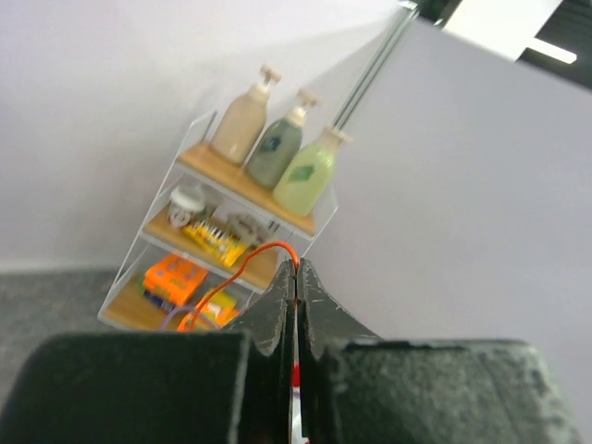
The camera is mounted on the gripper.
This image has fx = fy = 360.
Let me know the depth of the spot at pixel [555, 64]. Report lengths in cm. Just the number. 301.0
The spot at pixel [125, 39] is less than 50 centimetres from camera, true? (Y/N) N
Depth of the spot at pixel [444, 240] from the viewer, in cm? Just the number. 91.0
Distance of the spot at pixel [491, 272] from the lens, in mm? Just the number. 838
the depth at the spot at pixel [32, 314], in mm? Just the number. 703
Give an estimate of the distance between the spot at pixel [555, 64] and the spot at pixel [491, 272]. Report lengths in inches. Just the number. 122.3
